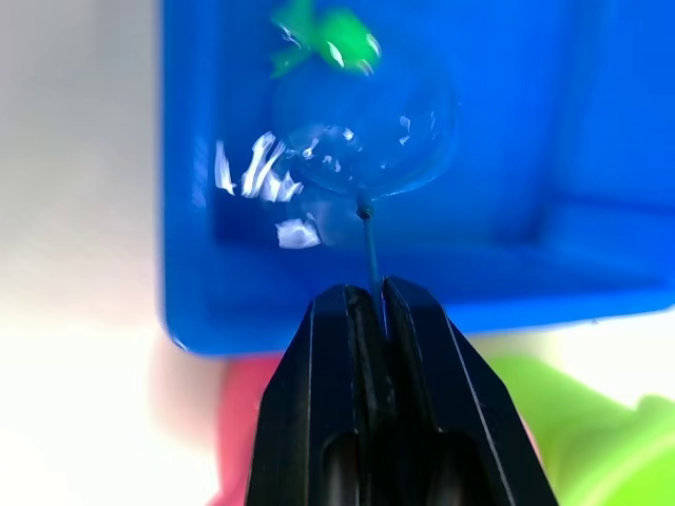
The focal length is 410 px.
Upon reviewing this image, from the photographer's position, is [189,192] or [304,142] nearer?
[189,192]

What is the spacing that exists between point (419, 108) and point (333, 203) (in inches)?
2.15

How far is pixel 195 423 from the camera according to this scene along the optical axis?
179 mm

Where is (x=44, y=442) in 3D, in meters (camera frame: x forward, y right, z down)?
(0.159, -0.114, 0.075)

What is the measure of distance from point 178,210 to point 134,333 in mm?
90

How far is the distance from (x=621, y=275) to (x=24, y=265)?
244mm

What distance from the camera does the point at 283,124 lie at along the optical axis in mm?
150

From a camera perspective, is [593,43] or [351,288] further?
[593,43]

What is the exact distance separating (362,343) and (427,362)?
0.01 m

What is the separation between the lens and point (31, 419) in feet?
0.51

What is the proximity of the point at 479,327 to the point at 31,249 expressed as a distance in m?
0.15

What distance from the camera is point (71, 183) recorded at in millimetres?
142

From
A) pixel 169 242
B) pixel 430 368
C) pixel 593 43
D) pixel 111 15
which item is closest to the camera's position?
pixel 430 368

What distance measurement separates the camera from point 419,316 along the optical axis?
7.0 centimetres

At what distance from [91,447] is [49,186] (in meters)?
0.10

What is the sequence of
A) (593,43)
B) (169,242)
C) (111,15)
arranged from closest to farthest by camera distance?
(169,242) → (111,15) → (593,43)

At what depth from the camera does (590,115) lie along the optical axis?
0.20 m

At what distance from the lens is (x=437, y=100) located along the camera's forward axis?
0.17 metres

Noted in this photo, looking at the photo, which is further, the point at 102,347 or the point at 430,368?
the point at 102,347

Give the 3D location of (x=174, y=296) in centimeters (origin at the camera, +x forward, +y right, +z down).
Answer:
(9.4, -3.7, 1.1)

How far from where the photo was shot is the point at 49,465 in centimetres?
16.1

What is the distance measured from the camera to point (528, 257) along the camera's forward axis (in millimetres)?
195

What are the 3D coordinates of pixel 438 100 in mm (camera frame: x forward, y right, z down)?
(172, 42, -63)
